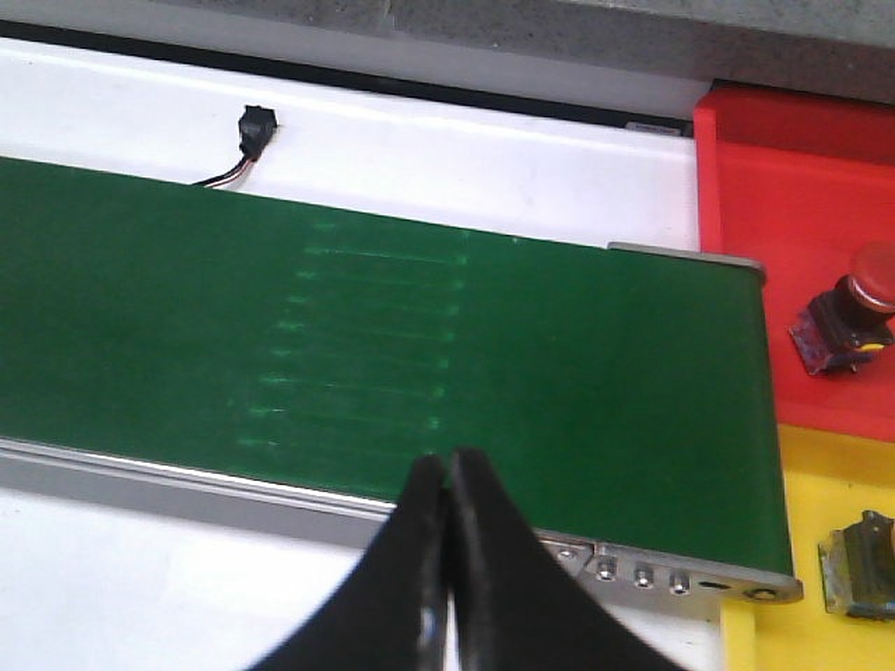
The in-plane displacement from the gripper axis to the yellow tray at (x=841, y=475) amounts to 8 inches right and 5 inches down.
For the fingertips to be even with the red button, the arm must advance 9 inches.
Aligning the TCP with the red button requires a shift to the right.
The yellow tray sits 14 inches from the camera.
